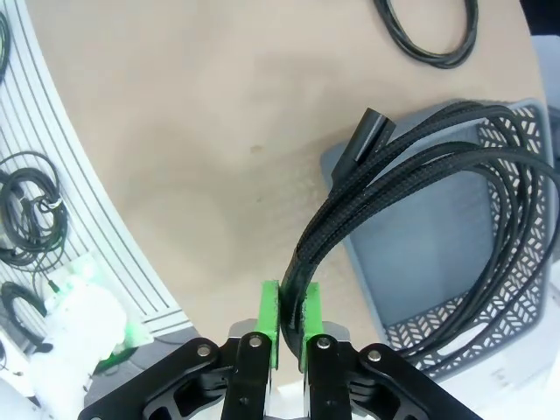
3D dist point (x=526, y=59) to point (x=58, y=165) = 29.4 in.
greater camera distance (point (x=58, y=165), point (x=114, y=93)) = Point (x=58, y=165).
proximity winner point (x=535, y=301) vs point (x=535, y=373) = Point (x=535, y=301).
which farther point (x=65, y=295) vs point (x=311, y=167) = Point (x=65, y=295).
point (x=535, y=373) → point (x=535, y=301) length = 47.2 in.
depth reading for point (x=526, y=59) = 11.6 in.
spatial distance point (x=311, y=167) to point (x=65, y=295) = 20.4 in.
